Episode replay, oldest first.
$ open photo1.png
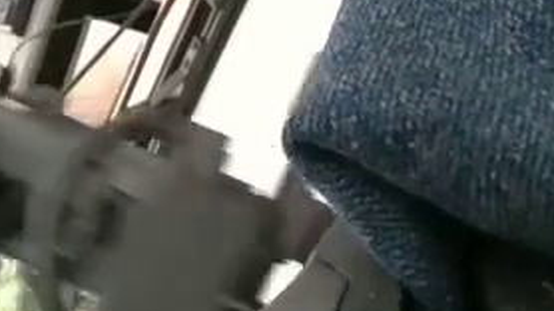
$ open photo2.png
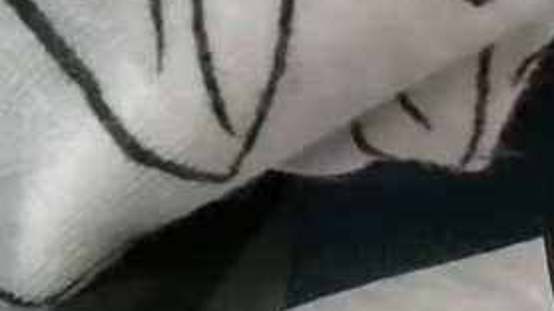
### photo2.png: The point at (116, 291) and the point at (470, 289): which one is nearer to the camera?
the point at (116, 291)

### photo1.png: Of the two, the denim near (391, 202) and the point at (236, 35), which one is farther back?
the point at (236, 35)

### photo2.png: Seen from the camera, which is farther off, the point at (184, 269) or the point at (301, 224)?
the point at (301, 224)

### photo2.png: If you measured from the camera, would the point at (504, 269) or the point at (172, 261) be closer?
the point at (172, 261)

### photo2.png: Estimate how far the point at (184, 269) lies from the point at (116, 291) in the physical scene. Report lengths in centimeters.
0.8 cm

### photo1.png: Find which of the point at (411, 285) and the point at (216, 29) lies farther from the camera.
the point at (216, 29)

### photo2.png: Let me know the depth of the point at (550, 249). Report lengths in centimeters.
10.0 cm

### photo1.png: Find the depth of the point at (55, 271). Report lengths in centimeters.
21.4 cm

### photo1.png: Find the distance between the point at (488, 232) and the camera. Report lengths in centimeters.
7.7 cm

